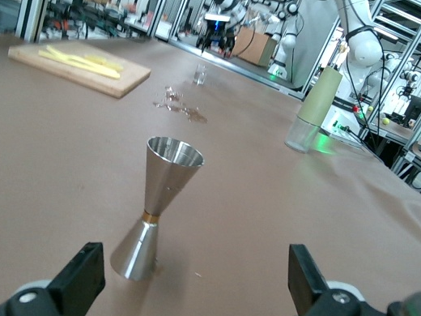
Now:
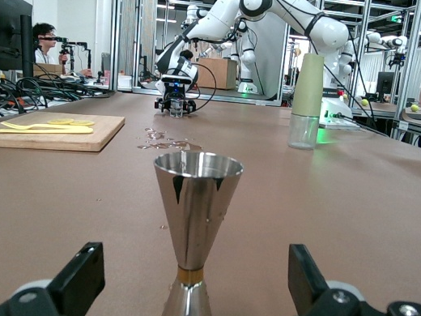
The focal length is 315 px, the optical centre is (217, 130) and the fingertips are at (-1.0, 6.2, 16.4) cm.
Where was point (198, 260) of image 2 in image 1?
[157, 210]
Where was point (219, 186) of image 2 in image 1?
[181, 171]
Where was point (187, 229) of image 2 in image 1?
[156, 187]
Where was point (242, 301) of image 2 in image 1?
[183, 247]
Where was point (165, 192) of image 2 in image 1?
[150, 160]
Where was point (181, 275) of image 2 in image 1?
[144, 216]
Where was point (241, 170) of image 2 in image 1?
[203, 163]
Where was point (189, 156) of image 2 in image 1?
[173, 143]
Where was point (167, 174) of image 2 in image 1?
[152, 152]
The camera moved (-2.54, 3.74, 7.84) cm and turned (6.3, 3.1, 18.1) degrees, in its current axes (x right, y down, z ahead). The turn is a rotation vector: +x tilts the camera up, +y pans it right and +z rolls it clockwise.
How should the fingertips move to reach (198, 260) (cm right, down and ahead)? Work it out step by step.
Same point in image 1: (157, 210)
Lens distortion: small
With the camera's turn undone = (157, 210) rotated by (-6.3, -3.1, -18.1) degrees = (172, 267)
Disparity in x = 172 - 198 = -26 px
Pixels from centre = 172 - 217 = -45 px
Depth = (focal length * move right - pixels from centre * move ahead) / disparity = (315 * (-2.54) - (-45) * 7.84) / (-26) = (-800.1 - (-352.8)) / (-26) = -447.3 / (-26) = 17.2 cm
Right of the camera = (x - centre x) * depth / focal length = (198 - 217) * 17.2 / 315 = -1.0 cm
Down from the camera = (y - centre y) * depth / focal length = (260 - 130) * 17.2 / 315 = 7.1 cm
Offset = (right, down, depth) - fingertips = (-1.0, 7.1, 17.2) - (-1.0, 6.2, 16.4) = (0.0, 0.9, 0.8) cm
If I closed now, would that point be between the fingertips? maybe
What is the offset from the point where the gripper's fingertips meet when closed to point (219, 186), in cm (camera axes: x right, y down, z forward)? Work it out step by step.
Same point in image 1: (181, 171)
Lens distortion: small
With the camera's turn undone = (181, 171) rotated by (-6.3, -3.1, -18.1) degrees = (183, 219)
Disparity in x = 183 - 219 = -36 px
Pixels from centre = 183 - 217 = -34 px
Depth = (focal length * move right - pixels from centre * move ahead) / disparity = (315 * (-2.54) - (-34) * 7.84) / (-36) = (-800.1 - (-266.56)) / (-36) = -533.54 / (-36) = 14.8 cm
Right of the camera = (x - centre x) * depth / focal length = (219 - 217) * 14.8 / 315 = 0.1 cm
Down from the camera = (y - centre y) * depth / focal length = (186 - 130) * 14.8 / 315 = 2.6 cm
Offset = (right, down, depth) - fingertips = (0.1, 2.6, 14.8) - (-1.0, 6.2, 16.4) = (1.1, -3.6, -1.6) cm
If I closed now, would that point be between the fingertips? no
